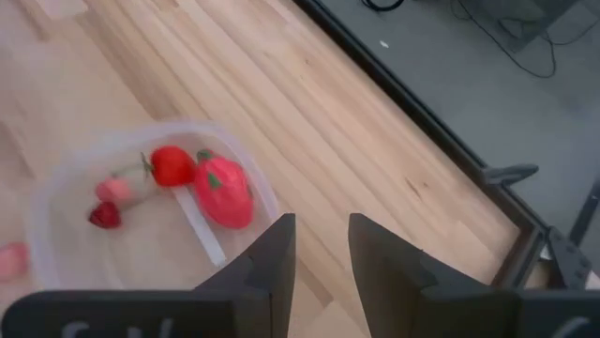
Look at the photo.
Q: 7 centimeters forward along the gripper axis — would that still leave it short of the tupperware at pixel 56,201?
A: yes
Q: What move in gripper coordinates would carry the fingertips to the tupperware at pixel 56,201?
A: The gripper should go 22.0 centimeters to the left, 6.1 centimeters down and 13.9 centimeters forward.
